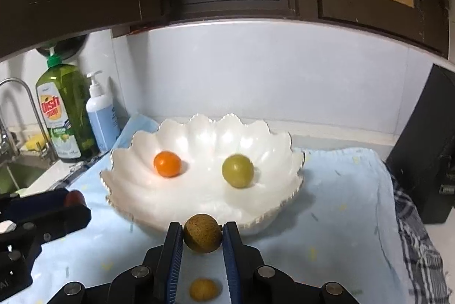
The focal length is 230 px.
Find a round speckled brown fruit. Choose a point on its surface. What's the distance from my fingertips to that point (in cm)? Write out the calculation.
Where the fingertips would meet: at (204, 229), depth: about 12.9 cm
Round speckled brown fruit: at (201, 233), depth: about 11.8 cm
Forward = object depth - fingertip depth = 11.8 - 12.9 = -1.1 cm
Right of the fingertips: about -0.1 cm
Down from the fingertips: about -0.1 cm
Total distance = sqrt(forward^2 + right^2 + down^2) = sqrt((-1.1)^2 + (-0.1)^2 + (-0.1)^2) = 1.1 cm
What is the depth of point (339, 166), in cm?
34.2
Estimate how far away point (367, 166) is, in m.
0.313
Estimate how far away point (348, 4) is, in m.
0.283
